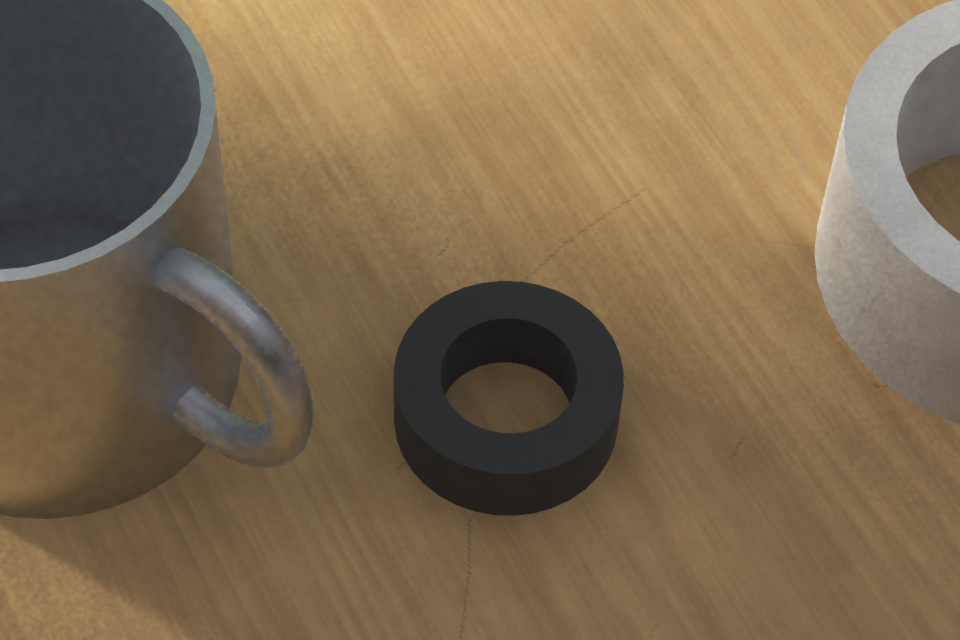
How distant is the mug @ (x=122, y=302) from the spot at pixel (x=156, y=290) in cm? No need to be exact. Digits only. 1
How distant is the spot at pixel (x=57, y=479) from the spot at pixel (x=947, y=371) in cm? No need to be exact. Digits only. 21
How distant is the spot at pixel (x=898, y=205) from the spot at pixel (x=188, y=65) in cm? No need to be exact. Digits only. 17
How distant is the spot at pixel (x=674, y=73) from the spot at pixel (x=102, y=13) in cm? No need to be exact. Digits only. 17
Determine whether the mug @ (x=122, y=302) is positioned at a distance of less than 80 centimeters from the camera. yes
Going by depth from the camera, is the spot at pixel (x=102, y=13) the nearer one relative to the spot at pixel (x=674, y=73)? yes
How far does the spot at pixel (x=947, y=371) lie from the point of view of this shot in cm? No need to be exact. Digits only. 55
